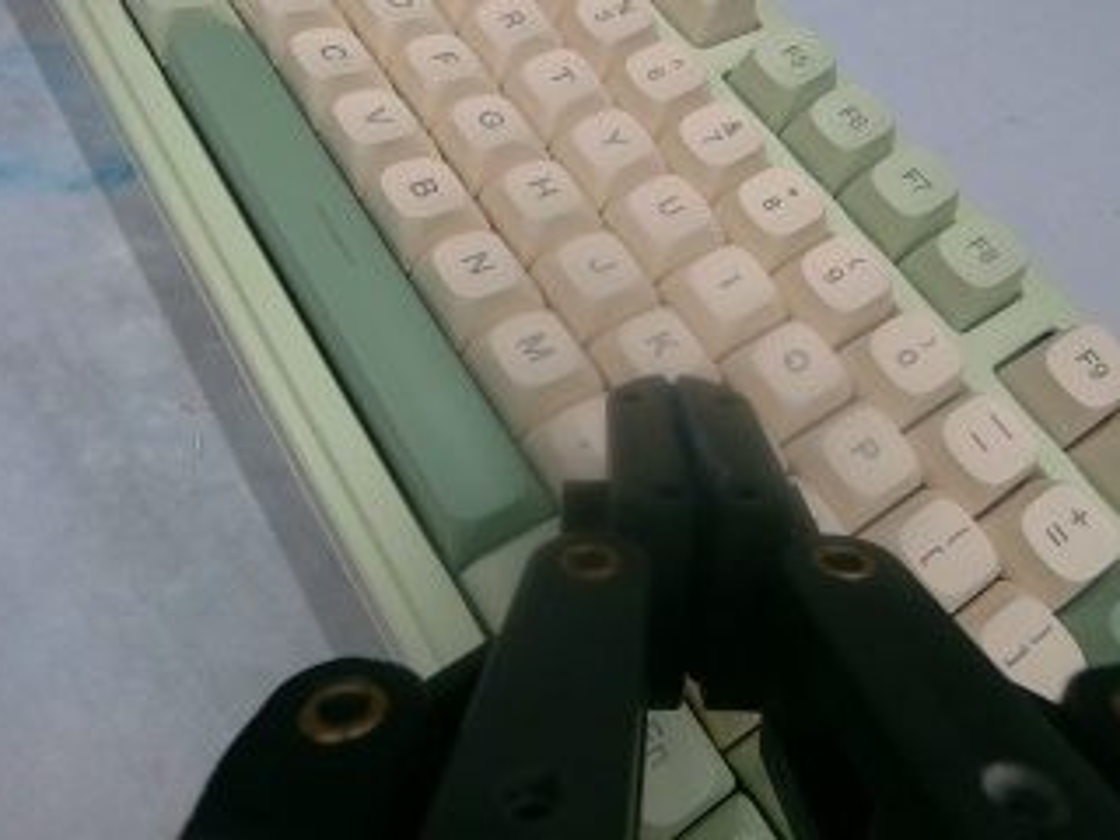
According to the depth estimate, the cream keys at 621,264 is 13 centimetres from the camera.
